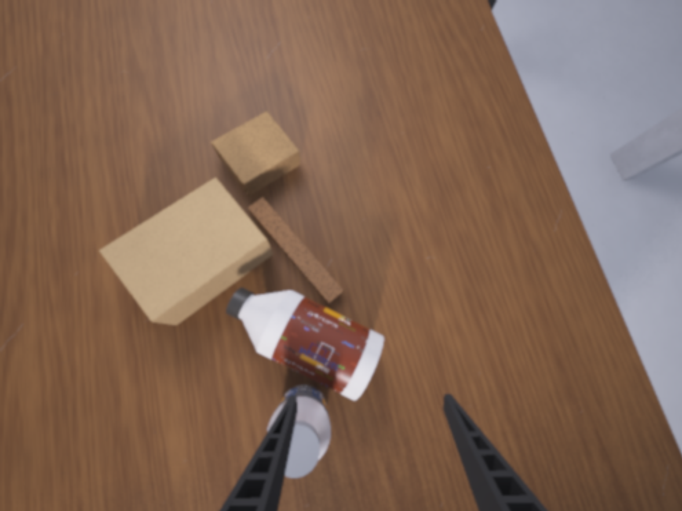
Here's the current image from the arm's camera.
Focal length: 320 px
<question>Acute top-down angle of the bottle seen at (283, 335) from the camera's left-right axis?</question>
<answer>26°</answer>
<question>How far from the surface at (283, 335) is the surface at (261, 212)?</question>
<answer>16 cm</answer>
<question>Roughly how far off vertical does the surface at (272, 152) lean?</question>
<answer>90°</answer>
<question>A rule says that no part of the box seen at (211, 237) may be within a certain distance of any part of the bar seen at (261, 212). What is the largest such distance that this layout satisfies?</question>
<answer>1 cm</answer>
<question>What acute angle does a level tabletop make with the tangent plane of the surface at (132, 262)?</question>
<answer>0°</answer>
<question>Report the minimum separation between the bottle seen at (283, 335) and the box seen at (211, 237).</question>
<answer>2 cm</answer>
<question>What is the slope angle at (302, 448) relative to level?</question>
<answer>0°</answer>
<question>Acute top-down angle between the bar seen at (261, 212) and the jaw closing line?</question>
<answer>49°</answer>
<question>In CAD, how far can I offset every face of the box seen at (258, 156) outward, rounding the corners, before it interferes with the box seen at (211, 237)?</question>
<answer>2 cm</answer>
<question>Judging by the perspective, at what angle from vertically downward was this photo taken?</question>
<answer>16°</answer>
